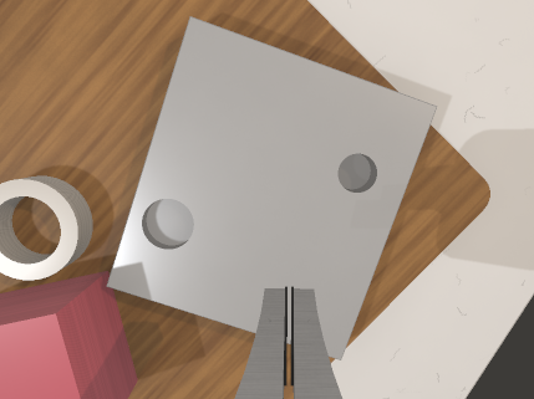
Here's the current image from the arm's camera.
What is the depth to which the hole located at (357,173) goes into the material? 1.5 cm.
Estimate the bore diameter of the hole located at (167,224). 2.4 cm.
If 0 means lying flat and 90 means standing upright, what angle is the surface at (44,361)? 0 deg.
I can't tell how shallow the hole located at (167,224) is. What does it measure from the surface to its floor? 0.8 cm.
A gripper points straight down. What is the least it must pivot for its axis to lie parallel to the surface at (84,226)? 0 deg.
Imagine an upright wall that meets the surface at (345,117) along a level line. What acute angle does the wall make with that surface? 90 deg.
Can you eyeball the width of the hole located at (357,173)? 1.8 cm.
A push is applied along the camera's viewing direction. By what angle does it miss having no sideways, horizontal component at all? 7 deg.
